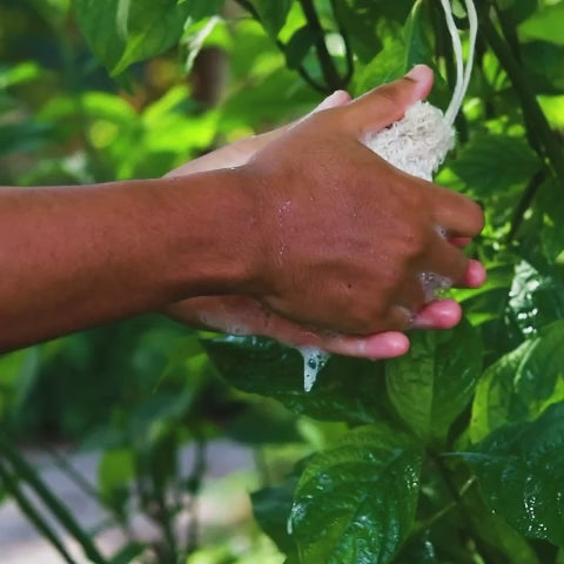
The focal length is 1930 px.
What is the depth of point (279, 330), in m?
0.995
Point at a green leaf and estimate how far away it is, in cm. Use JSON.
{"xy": [289, 380], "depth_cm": 102.9}
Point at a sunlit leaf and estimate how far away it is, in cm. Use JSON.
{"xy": [435, 378], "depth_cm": 101.7}
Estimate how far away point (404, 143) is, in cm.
96.5
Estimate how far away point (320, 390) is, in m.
1.026
